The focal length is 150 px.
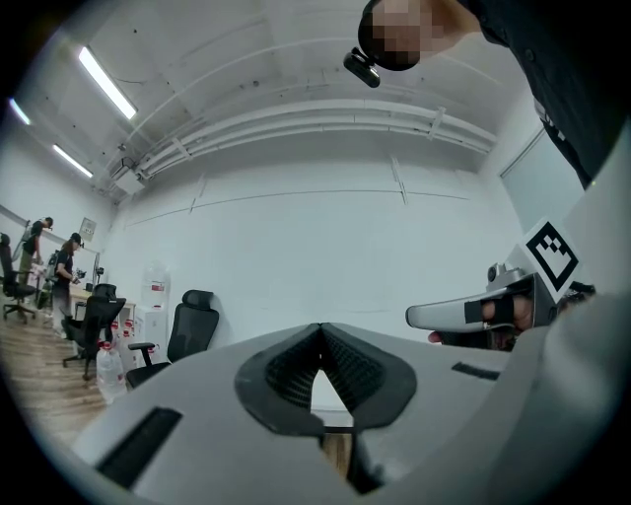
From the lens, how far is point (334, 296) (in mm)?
1129

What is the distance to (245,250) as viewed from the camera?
133.3 centimetres

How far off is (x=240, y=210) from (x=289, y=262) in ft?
2.765

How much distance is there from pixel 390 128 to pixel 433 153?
0.877 metres

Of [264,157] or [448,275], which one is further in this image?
[264,157]

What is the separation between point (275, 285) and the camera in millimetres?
1202

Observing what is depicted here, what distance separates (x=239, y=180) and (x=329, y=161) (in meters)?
1.138

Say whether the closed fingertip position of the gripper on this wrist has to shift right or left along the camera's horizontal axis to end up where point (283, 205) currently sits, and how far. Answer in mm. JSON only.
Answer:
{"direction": "left", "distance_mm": 339}

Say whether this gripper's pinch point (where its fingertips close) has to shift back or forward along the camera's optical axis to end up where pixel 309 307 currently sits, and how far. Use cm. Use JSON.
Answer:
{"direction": "forward", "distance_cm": 101.2}

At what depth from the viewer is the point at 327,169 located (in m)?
1.538

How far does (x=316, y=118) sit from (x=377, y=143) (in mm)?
913

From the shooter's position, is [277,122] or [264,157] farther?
[264,157]

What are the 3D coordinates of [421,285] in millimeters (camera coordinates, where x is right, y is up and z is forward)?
(871, -287, 1071)

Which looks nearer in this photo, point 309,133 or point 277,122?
point 277,122

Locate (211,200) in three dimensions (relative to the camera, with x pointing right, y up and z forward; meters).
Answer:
(-1.327, 0.638, 1.605)

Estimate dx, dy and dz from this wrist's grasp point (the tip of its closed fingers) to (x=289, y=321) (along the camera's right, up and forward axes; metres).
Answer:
(-0.222, -0.501, 0.992)

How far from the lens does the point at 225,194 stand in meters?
1.600

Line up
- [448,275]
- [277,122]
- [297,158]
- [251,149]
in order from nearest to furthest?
1. [448,275]
2. [277,122]
3. [297,158]
4. [251,149]

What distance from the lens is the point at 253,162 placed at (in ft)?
5.675

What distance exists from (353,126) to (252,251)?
1608 millimetres

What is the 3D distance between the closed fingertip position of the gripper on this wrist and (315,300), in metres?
1.076

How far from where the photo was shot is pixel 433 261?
111.5 centimetres

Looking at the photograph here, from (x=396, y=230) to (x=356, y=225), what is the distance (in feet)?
1.223

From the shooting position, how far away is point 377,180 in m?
1.428

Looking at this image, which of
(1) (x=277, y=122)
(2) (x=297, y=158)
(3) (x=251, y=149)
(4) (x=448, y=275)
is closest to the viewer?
(4) (x=448, y=275)

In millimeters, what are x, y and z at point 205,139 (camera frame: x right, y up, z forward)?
(-1395, 1406, 1351)

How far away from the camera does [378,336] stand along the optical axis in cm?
8.1
